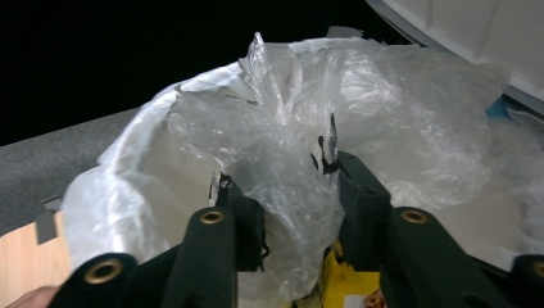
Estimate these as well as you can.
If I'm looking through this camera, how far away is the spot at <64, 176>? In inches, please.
By my estimate, the spot at <64, 176> is 44.6 in from the camera.

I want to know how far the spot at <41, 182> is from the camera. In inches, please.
The spot at <41, 182> is at a depth of 43.8 in.

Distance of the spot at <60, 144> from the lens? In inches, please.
The spot at <60, 144> is at a depth of 48.3 in.

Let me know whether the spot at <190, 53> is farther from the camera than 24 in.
Yes

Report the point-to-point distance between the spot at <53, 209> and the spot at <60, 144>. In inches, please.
The actual distance between the spot at <53, 209> and the spot at <60, 144> is close to 41.9 in.

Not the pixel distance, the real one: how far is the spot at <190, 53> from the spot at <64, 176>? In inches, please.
Straight-line distance, the spot at <190, 53> to the spot at <64, 176>: 29.1 in.

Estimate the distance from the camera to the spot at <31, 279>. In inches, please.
The range from the camera to the spot at <31, 279> is 12.8 in.

